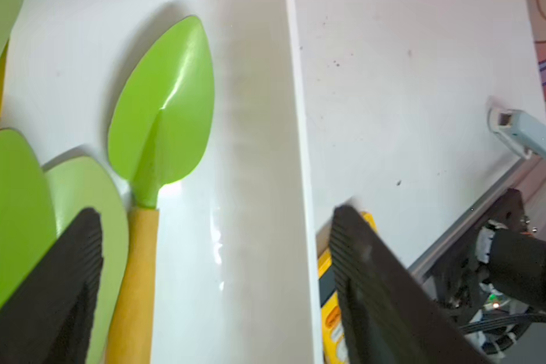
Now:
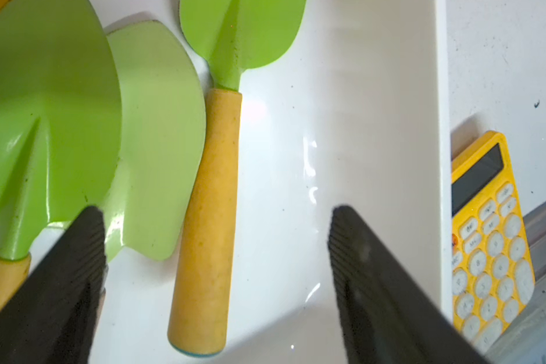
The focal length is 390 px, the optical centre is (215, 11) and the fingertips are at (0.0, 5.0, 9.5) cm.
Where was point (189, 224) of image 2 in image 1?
[113, 334]
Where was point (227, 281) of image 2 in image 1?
out of view
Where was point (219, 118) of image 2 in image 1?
[139, 234]
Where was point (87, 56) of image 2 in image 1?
[26, 196]
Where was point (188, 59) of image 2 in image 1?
[113, 185]
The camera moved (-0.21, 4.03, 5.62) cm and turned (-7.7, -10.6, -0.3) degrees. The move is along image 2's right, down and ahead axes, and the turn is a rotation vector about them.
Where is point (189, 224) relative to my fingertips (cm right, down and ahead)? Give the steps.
Match in image 1: (113, 334)
Lens distortion: small, but non-square pixels can throw off triangulation
Depth ≈ 17.2 cm
Right of the camera ≈ -1.1 cm
Down from the camera ≈ 8.8 cm
From the fingertips = (right, down, depth) - fingertips = (-1.1, 8.8, 17.2) - (0.0, 5.0, 9.5) = (-1.1, 3.8, 7.7) cm
Between the fingers? no
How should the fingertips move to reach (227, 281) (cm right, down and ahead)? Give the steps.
Match in image 1: out of view, so can't triangulate
Depth ≈ 17.0 cm
Right of the camera ≈ 0.5 cm
Down from the camera ≈ 11.1 cm
From the fingertips = (right, down, depth) - fingertips = (0.5, 11.1, 17.0) - (0.0, 5.0, 9.5) = (0.5, 6.1, 7.5) cm
Between the fingers? no
